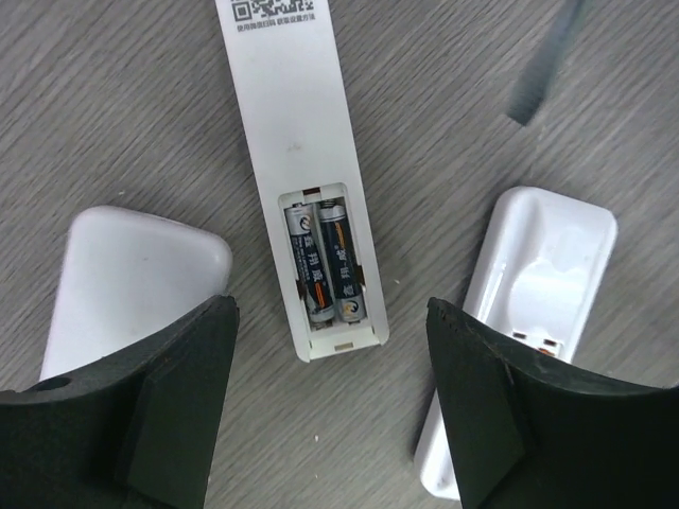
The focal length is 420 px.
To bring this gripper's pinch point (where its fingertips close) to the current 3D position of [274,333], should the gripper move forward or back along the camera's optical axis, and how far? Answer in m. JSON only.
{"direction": "forward", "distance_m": 0.020}

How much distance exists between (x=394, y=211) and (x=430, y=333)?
0.167 feet

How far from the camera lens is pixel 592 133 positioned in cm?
17.0

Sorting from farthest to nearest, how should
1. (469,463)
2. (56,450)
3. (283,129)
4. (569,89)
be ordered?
(569,89), (283,129), (469,463), (56,450)

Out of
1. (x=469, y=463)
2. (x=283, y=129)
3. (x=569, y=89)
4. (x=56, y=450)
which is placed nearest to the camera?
(x=56, y=450)

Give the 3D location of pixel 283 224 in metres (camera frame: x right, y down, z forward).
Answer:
(-0.020, -0.011, 0.144)

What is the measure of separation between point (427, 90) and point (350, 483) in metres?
0.170

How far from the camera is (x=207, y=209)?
158 mm

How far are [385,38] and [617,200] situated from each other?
4.68 inches

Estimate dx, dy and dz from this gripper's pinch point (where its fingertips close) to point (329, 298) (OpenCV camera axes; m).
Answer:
(-0.001, -0.003, 0.000)

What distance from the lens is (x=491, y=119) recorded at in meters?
0.164

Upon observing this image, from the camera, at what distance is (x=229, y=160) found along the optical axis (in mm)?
156

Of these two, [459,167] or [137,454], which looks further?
[459,167]

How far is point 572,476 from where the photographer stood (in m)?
0.063

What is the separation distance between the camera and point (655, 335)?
0.189 metres

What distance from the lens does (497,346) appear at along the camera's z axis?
0.314 feet

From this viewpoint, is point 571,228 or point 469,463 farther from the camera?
point 571,228

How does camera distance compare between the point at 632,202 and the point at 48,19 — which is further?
the point at 632,202

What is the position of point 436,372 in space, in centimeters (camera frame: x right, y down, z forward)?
(3.1, 3.7, 13.4)

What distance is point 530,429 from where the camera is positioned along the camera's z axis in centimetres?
7.0

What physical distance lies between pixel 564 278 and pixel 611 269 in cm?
4.2

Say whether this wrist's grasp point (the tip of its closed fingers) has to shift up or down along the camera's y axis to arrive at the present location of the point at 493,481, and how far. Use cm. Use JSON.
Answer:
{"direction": "down", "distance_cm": 2.9}

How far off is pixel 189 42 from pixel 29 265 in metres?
0.102

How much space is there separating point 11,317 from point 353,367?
135mm

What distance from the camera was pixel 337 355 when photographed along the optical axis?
0.174 meters

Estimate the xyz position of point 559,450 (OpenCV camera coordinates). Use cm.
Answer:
(3.3, 2.9, 6.2)

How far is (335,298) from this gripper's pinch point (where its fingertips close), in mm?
4
